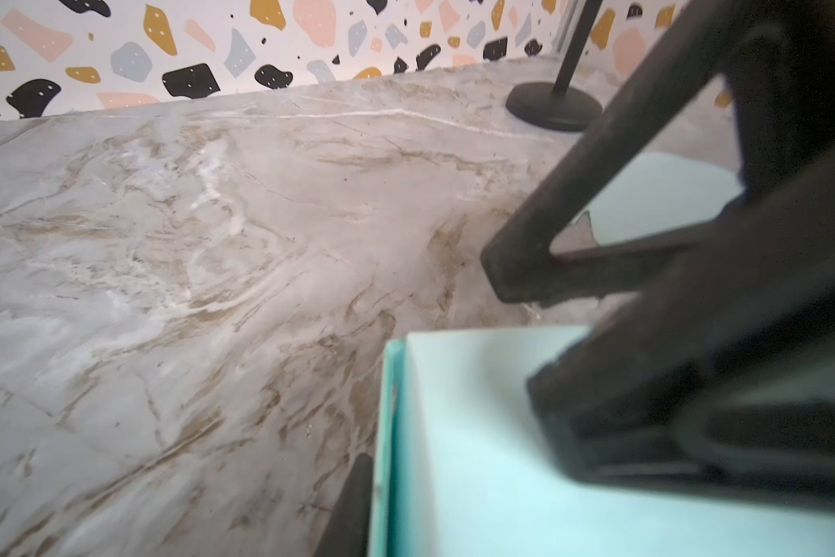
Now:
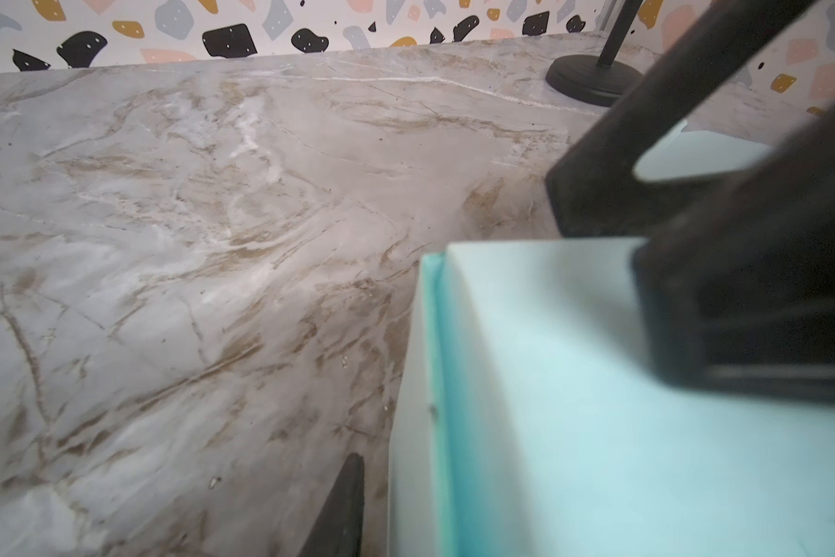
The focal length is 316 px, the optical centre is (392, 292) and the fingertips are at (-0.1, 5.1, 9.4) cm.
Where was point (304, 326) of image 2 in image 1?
[266, 394]
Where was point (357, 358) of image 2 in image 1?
[321, 425]
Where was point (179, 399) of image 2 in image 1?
[133, 491]
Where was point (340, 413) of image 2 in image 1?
[304, 490]
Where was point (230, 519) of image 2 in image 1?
out of view
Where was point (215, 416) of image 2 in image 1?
[172, 506]
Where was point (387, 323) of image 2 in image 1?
[352, 383]
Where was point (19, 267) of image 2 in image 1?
out of view
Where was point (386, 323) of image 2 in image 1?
[351, 382]
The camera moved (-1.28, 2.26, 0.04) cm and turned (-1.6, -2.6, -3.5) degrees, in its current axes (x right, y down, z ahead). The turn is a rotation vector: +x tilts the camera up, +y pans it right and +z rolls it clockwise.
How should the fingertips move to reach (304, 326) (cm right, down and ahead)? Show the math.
In image 1: (266, 394)
Lens distortion: small, but non-square pixels can throw off triangulation
Depth by eye ~ 15.8 cm
Right of the camera = (x - centre x) * depth / focal length = (304 - 392) * 15.8 / 316 = -4.4 cm
Down from the camera = (y - centre y) * depth / focal length = (326 - 292) * 15.8 / 316 = 1.7 cm
Offset = (right, down, depth) - fingertips = (-4.4, 1.7, 15.8) - (-0.1, 5.1, 9.4) = (-4.3, -3.4, 6.4) cm
Between the fingers? no
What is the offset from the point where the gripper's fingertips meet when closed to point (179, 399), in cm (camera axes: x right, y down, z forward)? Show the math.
In image 1: (133, 491)
Lens distortion: small, but non-square pixels can throw off triangulation
Depth by eye ~ 13.3 cm
Right of the camera ~ -9.0 cm
Down from the camera ~ 4.2 cm
Offset = (right, down, depth) - fingertips = (-9.0, 4.2, 13.3) - (-0.1, 5.1, 9.4) = (-8.9, -0.9, 3.9) cm
Between the fingers? no
